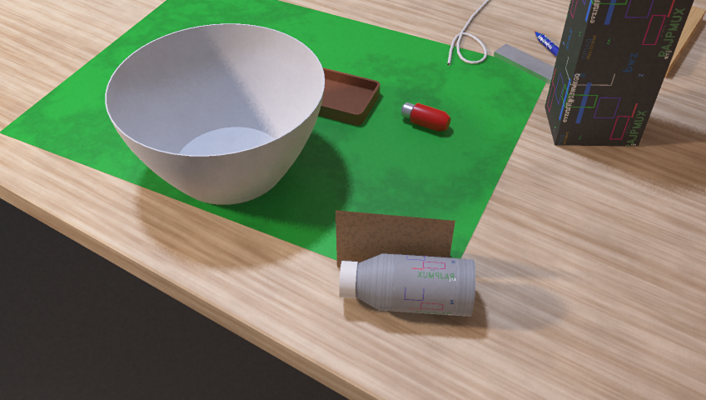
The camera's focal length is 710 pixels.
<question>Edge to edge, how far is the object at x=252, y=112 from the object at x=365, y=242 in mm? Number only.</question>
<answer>75</answer>
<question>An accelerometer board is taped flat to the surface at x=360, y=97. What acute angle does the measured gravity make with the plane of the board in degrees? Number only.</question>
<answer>90</answer>
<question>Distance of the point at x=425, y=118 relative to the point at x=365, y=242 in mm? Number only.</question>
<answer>198</answer>
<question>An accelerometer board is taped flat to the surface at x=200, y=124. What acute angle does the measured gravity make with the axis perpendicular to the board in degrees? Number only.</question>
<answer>58</answer>
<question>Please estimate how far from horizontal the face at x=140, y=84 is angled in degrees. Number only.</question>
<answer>72</answer>
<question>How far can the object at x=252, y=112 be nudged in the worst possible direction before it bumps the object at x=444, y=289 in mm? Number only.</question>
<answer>104</answer>
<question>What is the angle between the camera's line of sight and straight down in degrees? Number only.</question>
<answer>44</answer>
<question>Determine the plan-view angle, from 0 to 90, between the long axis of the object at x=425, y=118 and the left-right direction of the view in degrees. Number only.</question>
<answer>28</answer>
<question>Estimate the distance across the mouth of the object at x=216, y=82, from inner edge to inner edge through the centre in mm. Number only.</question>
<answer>193</answer>
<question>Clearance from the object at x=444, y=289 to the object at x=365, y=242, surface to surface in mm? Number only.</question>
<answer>4</answer>
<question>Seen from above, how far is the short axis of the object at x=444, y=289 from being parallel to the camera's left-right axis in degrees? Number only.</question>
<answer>85</answer>
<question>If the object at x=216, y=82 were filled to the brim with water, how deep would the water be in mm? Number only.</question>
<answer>99</answer>
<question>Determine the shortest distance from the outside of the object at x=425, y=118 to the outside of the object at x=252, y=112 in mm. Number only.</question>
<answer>111</answer>
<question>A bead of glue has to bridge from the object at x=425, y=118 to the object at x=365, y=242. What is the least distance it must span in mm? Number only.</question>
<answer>154</answer>
